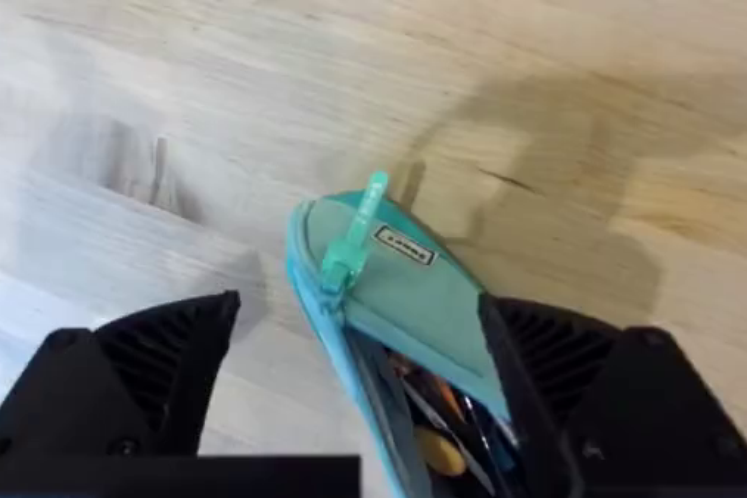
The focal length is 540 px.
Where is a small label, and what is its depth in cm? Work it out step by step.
Position in the image: (391, 237)
Edges: (377, 231), (432, 260)
Size in the image = √((432 - 377)² + (260 - 231)²) = 62 px
Real size ≈ 3.3 cm
Depth = focal length × real size / size in the image = 540 × 3.3 / 62 = 28.7 cm
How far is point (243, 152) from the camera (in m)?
0.34
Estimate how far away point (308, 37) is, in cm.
31.8
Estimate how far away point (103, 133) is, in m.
0.36
